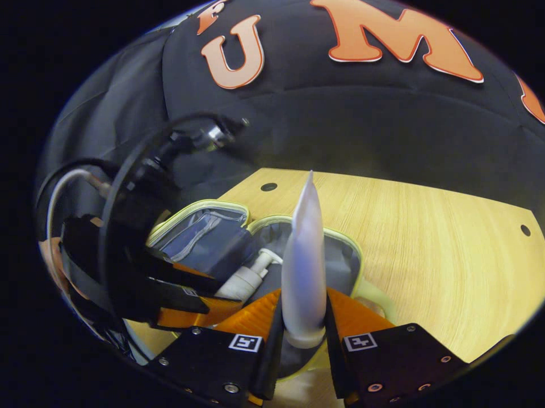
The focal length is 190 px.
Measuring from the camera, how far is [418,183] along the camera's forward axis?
39.7 cm

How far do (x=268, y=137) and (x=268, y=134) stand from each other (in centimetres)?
1.7

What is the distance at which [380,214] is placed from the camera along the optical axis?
1.197 ft

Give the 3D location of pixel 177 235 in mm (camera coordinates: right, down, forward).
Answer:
(-239, 85, 408)

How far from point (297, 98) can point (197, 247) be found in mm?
472

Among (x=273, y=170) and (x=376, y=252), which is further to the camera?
(x=273, y=170)

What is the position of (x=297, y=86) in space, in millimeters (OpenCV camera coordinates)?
(48, -340, 372)

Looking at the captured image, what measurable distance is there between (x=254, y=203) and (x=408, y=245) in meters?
0.413

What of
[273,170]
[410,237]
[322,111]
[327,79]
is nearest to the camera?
[410,237]

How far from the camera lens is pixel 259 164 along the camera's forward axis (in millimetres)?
686

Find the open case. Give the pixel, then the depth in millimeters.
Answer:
(203, 226), 414 millimeters

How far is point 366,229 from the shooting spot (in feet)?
1.119

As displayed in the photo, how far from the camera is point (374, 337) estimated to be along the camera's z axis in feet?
0.171

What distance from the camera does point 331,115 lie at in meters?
0.396

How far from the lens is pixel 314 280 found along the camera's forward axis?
9.4 centimetres

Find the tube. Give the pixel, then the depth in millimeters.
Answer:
[303, 260], 96 millimeters

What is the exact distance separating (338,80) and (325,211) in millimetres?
366

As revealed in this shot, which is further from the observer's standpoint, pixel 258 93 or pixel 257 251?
pixel 258 93

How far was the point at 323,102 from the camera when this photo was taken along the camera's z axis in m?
0.377
